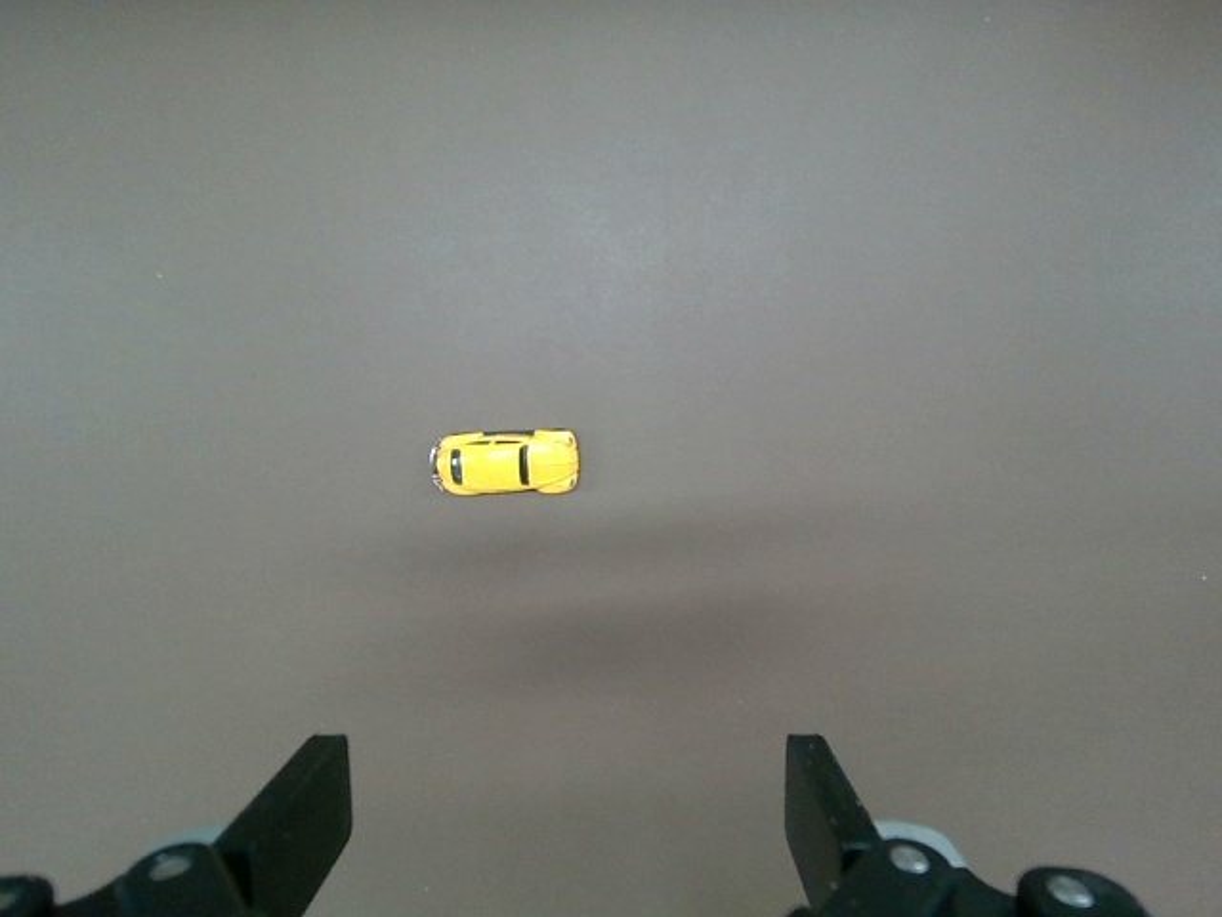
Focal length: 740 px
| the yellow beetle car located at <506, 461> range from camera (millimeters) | 534 |
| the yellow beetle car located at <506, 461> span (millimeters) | 108 |
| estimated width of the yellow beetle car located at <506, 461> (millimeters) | 43 |
